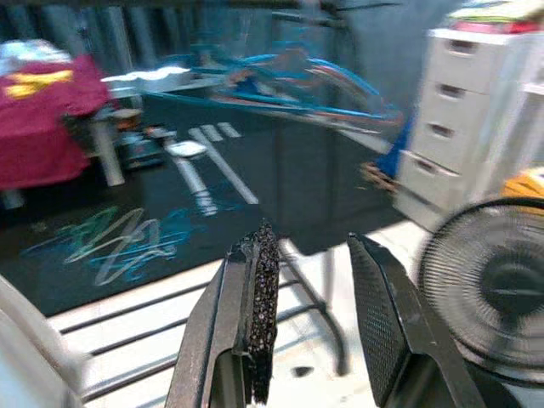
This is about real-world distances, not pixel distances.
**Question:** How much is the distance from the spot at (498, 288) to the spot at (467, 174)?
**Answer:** 0.727 m

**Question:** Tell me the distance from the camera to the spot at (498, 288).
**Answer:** 0.605 m

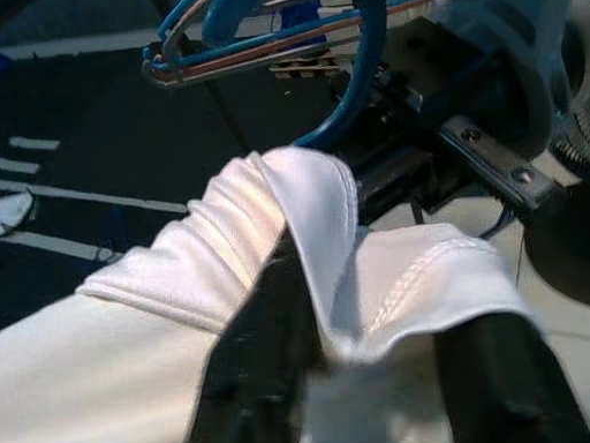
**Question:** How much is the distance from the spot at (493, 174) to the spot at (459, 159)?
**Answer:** 0.013 m

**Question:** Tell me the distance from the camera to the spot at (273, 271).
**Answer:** 0.083 m

